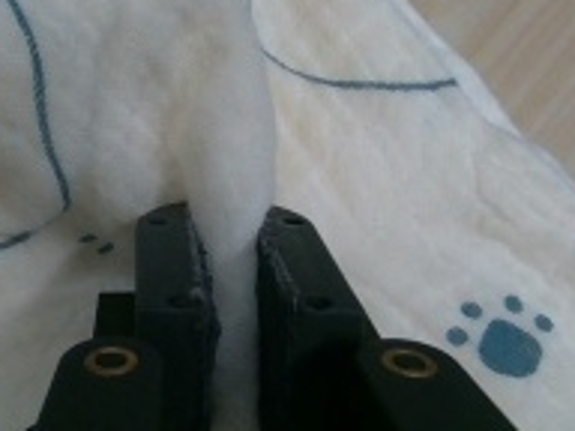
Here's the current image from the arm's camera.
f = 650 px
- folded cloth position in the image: (157, 70)
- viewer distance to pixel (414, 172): 10.5 centimetres
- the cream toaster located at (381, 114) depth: Cream toaster not found
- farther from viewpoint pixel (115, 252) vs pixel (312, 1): Pixel (312, 1)
